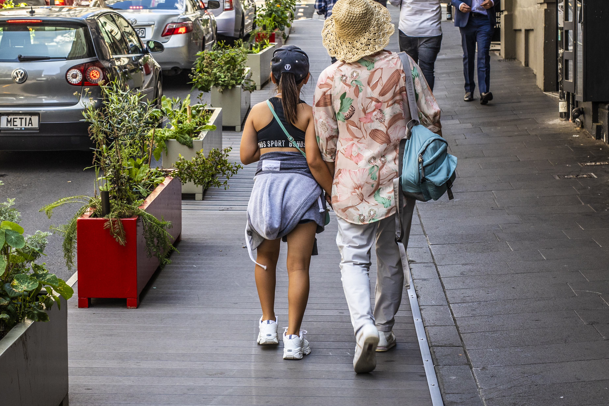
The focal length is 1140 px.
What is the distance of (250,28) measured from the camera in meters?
26.3

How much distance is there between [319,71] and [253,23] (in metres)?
1.86

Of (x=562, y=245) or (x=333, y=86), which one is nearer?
(x=333, y=86)

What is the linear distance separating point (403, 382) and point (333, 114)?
50.8 inches

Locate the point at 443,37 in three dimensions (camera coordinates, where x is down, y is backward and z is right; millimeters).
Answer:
(-3417, -23680, 2859)

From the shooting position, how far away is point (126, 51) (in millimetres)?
12353

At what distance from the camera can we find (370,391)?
17.2 feet

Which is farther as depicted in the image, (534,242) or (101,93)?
(101,93)

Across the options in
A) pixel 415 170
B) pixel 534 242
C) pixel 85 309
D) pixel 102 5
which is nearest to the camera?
pixel 415 170

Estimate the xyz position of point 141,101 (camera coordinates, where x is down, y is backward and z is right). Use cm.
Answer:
(-97, -1082, -156)

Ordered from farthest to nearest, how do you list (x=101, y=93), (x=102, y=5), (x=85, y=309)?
(x=102, y=5) > (x=101, y=93) > (x=85, y=309)

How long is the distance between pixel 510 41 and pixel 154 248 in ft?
44.8

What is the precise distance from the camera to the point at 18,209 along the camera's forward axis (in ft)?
30.7

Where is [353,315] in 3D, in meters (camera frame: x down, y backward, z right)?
(0.53, -5.36, 0.23)

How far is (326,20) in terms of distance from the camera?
19.5 ft

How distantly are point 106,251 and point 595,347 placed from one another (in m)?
2.75

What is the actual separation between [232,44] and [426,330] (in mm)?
16031

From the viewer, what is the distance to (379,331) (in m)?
5.78

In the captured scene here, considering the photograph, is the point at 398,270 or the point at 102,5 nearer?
the point at 398,270

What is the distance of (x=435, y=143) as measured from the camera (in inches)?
207

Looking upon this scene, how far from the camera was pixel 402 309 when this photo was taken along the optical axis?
21.8ft

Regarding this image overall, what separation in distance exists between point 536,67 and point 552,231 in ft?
29.3

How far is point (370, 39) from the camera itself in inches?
207
